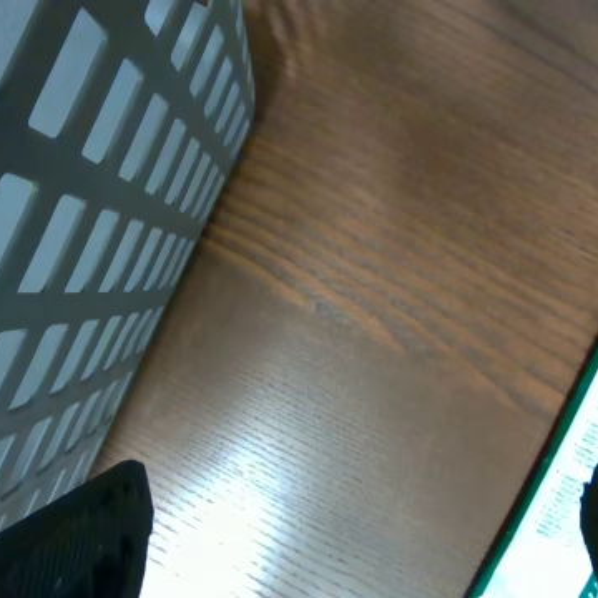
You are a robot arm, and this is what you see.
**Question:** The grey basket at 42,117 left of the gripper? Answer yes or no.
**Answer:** Yes

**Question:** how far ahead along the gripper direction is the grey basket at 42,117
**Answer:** 44 millimeters

